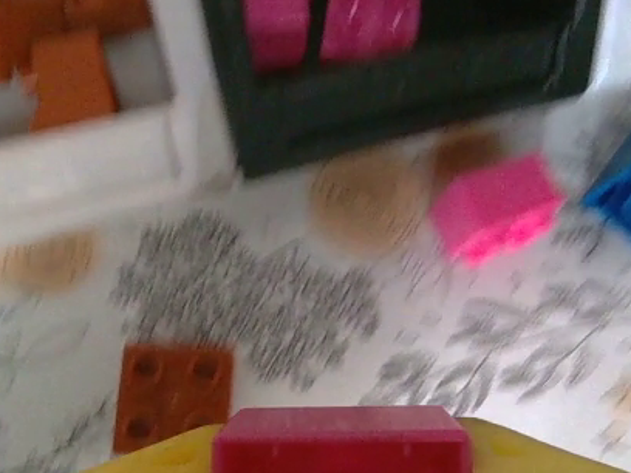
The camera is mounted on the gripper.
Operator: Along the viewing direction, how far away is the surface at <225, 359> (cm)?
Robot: 17.3 centimeters
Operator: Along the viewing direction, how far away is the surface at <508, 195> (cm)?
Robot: 18.2 centimeters
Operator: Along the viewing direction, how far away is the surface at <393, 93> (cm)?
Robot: 17.9 centimeters
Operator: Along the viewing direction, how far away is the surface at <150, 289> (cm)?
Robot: 19.6 centimeters
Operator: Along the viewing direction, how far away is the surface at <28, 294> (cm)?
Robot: 19.2 centimeters
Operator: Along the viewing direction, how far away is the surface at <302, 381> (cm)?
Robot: 19.2 centimeters
